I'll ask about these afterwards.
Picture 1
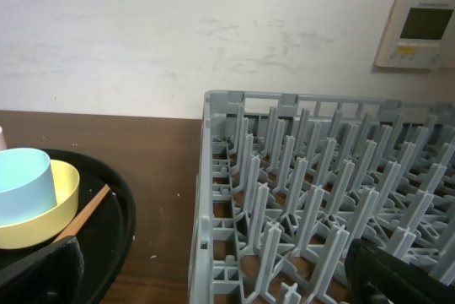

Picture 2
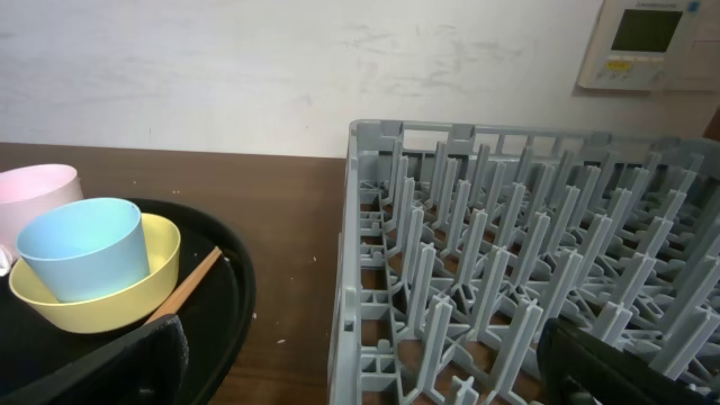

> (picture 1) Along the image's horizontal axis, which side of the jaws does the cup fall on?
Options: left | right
left
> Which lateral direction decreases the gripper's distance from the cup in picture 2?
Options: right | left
left
